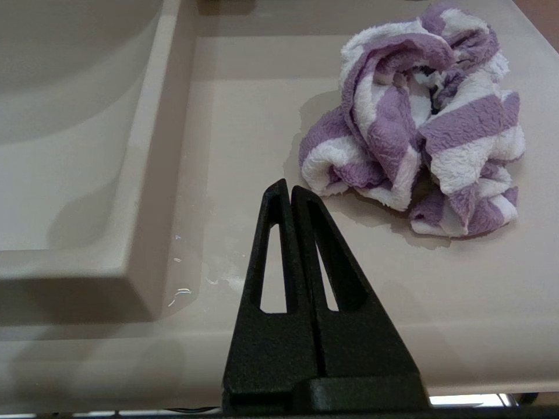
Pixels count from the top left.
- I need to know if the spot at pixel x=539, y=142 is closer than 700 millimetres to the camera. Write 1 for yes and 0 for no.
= 1
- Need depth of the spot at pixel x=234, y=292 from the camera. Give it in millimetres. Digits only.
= 232
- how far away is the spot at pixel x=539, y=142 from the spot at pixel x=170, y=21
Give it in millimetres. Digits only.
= 317
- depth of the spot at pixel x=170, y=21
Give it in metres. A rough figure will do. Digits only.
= 0.30
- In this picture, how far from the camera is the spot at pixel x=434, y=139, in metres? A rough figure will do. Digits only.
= 0.23
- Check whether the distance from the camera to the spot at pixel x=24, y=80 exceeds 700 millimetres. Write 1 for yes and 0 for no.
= 0
